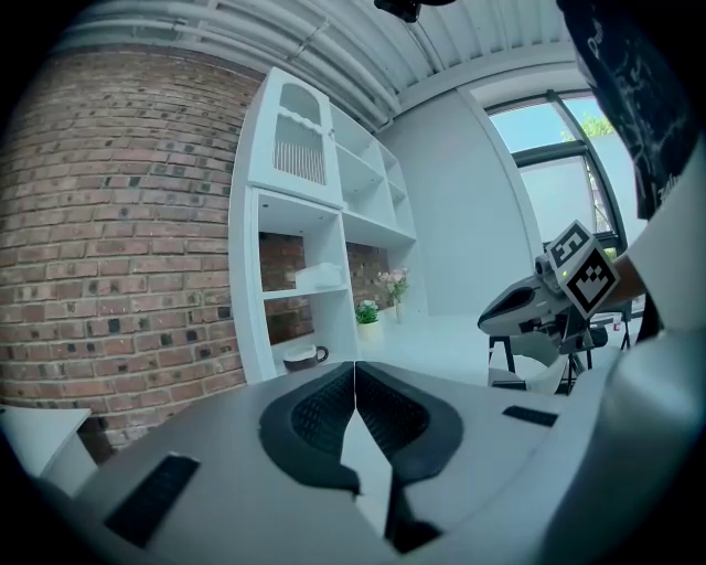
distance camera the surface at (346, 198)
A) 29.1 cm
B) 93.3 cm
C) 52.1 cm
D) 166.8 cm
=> B)
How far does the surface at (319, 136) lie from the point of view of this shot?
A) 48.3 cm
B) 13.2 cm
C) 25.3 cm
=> A)
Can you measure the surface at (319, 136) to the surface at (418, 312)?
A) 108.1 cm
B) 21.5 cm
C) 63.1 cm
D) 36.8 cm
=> A)
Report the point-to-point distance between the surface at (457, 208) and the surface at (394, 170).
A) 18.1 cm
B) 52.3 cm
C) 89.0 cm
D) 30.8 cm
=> B)
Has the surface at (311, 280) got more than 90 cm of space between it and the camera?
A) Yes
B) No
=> B)
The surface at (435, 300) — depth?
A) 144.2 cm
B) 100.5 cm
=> B)
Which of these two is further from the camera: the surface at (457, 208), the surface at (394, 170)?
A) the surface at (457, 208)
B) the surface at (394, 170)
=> B)
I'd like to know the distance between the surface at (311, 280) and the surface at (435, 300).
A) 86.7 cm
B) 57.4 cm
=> A)
